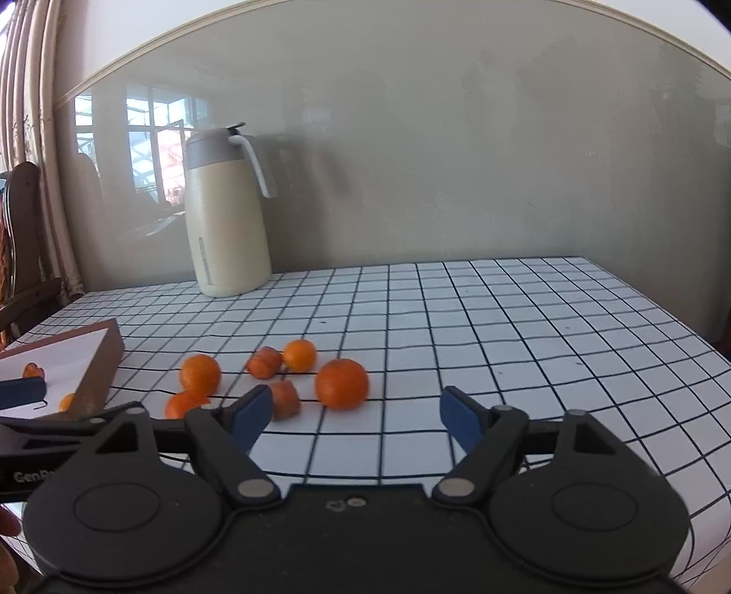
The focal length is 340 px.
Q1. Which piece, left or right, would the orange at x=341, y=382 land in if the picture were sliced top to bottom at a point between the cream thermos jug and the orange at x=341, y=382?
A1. Right.

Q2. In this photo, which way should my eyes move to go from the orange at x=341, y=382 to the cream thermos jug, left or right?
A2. Left.

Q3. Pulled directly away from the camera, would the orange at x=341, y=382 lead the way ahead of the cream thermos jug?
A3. No.

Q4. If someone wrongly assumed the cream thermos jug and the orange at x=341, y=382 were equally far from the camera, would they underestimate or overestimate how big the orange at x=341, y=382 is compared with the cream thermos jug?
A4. Overestimate.

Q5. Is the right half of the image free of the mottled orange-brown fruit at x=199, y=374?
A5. Yes.

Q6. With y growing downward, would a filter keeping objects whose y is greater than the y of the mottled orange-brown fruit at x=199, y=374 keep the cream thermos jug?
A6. No.

